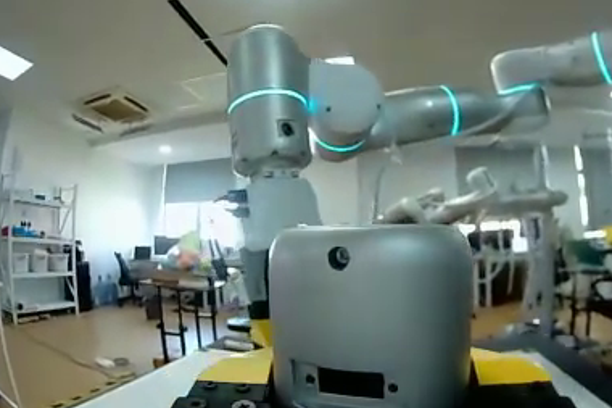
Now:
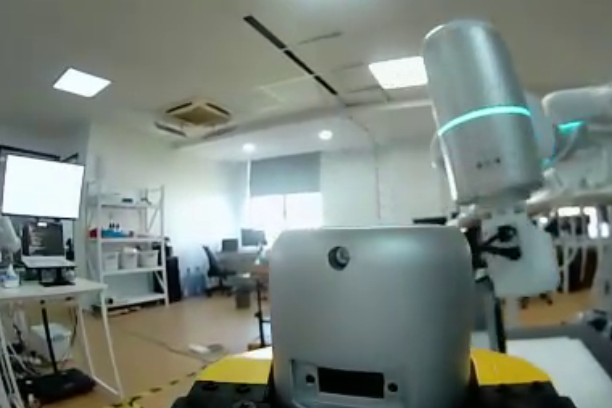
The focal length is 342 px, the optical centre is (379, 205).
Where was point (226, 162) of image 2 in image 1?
[141, 164]
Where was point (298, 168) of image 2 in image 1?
[215, 174]
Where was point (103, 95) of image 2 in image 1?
[25, 79]
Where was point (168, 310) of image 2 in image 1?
[78, 319]
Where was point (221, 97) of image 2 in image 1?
[140, 91]
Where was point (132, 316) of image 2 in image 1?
[42, 324]
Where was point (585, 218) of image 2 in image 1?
[508, 232]
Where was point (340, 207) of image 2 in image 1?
hidden
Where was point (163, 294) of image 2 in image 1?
[73, 302]
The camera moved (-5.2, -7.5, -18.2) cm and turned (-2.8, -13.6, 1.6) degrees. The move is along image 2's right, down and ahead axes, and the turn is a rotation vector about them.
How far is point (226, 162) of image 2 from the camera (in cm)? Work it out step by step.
Same point in image 1: (141, 164)
Lens distortion: too large to triangulate
Depth ≈ 593.4 cm
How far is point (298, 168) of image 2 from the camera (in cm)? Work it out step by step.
Same point in image 1: (215, 174)
Lens distortion: too large to triangulate
Depth ≈ 569.6 cm
